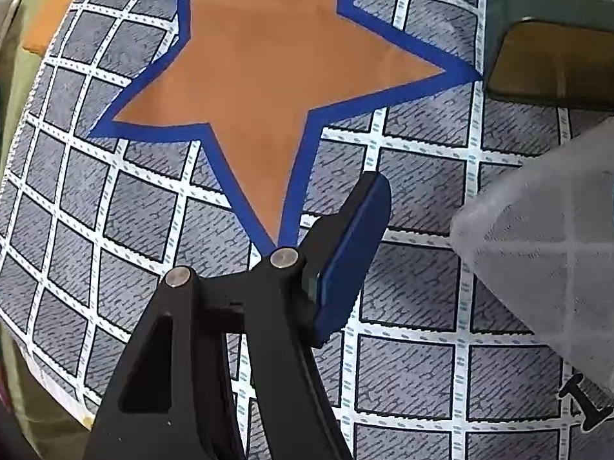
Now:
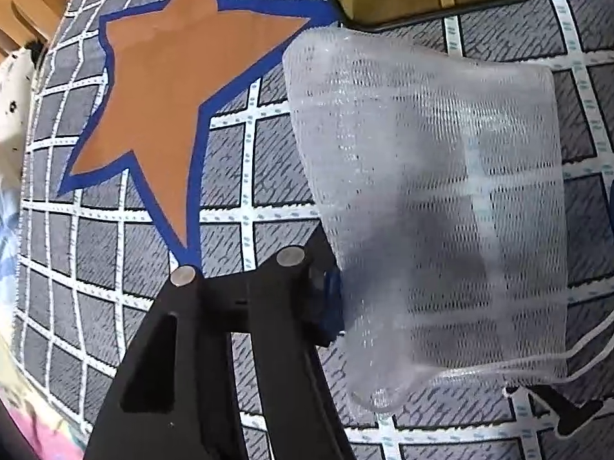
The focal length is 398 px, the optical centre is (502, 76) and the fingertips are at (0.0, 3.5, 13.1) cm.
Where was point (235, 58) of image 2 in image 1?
[356, 76]
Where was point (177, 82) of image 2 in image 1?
[277, 72]
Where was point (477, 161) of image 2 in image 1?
[572, 231]
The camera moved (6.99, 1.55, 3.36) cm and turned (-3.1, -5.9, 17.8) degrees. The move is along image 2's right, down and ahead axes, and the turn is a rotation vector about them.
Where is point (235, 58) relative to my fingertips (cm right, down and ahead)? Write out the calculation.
Same point in image 1: (356, 76)
Lens distortion: too large to triangulate
Depth ≈ 14.3 cm
Right of the camera ≈ -11.5 cm
Down from the camera ≈ -0.8 cm
Offset = (right, down, depth) - fingertips = (-11.5, -0.8, 14.3) - (0.0, 3.5, 13.1) = (-11.5, -4.3, 1.2) cm
If I closed now, would that point be between the fingertips? no
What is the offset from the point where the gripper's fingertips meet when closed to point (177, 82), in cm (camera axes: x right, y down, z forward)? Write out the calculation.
Same point in image 1: (277, 72)
Lens distortion: too large to triangulate
Depth ≈ 13.9 cm
Right of the camera ≈ -15.1 cm
Down from the camera ≈ 0.3 cm
Offset = (right, down, depth) - fingertips = (-15.1, 0.3, 13.9) - (0.0, 3.5, 13.1) = (-15.1, -3.2, 0.8) cm
If I closed now, would that point be between the fingertips? no
